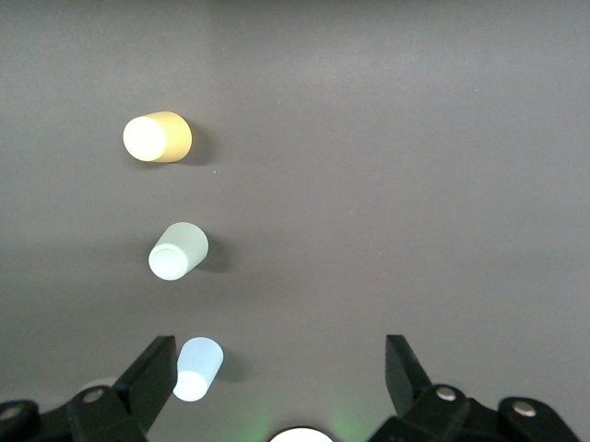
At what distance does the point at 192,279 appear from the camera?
603 millimetres

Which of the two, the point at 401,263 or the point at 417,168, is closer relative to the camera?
the point at 417,168

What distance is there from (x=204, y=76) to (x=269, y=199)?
205 millimetres

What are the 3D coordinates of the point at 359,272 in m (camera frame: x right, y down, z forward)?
(0.106, 0.084, 0.604)

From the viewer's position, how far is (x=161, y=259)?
0.503 meters

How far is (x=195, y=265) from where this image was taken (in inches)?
23.39

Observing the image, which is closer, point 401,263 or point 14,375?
point 401,263

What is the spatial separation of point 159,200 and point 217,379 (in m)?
0.346

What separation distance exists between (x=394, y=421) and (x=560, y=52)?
25.03 inches

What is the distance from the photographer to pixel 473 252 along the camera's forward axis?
598 mm

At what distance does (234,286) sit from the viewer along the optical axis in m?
0.608

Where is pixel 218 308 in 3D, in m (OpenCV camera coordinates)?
(-0.138, 0.150, 0.618)

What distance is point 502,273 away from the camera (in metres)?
0.609

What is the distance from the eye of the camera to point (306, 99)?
0.529 metres

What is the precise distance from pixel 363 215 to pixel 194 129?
29.5 centimetres

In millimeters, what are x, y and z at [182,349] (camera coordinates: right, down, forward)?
(-207, 228, 636)

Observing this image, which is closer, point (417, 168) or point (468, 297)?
point (417, 168)

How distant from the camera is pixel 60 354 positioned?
63.5cm

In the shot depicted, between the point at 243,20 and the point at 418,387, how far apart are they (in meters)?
0.525

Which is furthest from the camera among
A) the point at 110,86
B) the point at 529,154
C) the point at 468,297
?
the point at 468,297

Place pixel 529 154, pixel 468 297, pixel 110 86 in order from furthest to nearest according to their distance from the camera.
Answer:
pixel 468 297 > pixel 529 154 > pixel 110 86

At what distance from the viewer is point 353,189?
1.858ft

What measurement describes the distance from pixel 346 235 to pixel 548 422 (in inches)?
19.54
